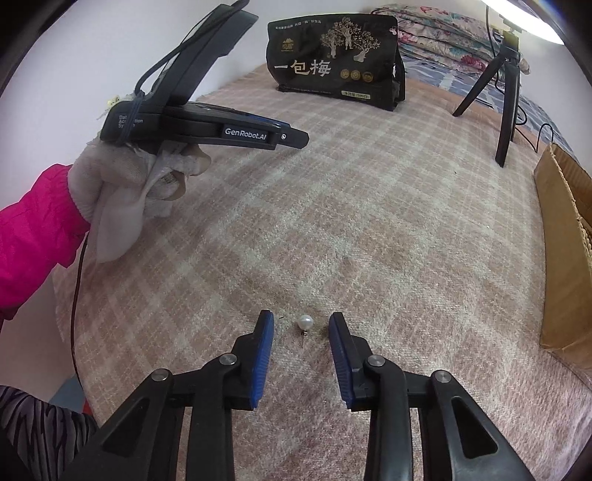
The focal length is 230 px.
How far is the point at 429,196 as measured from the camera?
16.4 centimetres

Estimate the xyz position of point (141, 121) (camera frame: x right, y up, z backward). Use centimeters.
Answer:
(-9.1, 7.9, -9.2)

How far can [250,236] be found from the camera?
0.168 m

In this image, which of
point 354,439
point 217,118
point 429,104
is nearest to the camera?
point 354,439

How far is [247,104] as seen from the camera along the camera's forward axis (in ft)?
1.047

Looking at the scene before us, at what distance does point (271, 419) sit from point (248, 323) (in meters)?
0.060

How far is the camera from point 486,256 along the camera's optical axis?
127 mm

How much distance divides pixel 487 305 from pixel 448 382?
96 mm

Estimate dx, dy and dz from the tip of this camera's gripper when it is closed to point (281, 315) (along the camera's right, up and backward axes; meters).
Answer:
(-0.011, 0.002, -0.004)

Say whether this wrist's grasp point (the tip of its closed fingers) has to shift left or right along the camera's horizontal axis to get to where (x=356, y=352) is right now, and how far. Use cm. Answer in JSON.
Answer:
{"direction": "right", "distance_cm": 2.1}

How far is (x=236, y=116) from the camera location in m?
0.128

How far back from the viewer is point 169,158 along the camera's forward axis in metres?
0.136

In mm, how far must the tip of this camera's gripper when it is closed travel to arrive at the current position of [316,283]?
25

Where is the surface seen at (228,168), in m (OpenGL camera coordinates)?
(-0.074, 0.094, -0.221)

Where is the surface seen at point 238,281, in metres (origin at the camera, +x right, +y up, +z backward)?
(-0.040, -0.016, -0.150)

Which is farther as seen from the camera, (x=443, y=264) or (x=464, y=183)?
(x=464, y=183)

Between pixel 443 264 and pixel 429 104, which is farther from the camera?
pixel 429 104

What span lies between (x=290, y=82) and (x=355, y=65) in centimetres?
13.4

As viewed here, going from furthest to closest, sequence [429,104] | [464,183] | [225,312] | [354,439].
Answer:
[429,104] > [464,183] > [225,312] > [354,439]

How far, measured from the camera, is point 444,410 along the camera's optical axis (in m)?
0.044

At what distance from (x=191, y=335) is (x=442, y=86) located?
708mm

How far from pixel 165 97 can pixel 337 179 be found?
0.148 meters

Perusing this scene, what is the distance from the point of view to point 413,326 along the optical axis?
117 mm

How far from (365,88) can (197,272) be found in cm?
32.0

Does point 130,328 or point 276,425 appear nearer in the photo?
point 276,425

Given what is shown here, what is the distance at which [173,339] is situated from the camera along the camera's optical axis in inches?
5.31

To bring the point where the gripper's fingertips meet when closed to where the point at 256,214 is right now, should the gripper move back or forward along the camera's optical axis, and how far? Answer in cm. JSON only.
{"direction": "forward", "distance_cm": 5.0}
